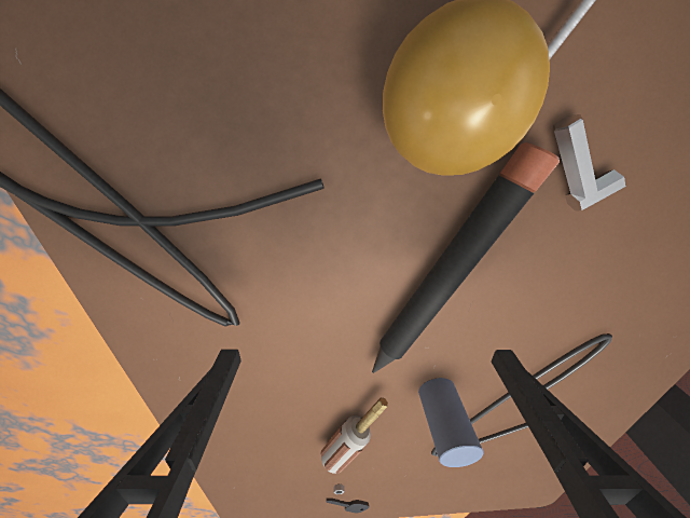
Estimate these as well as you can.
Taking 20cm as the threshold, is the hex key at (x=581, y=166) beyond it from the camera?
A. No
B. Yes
A. No
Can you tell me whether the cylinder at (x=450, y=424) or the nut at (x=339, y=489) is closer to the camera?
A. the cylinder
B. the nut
A. the cylinder
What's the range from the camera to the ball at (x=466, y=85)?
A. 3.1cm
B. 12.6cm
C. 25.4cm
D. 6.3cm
D. 6.3cm
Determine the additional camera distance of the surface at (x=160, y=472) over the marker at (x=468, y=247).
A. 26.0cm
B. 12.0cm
B. 12.0cm
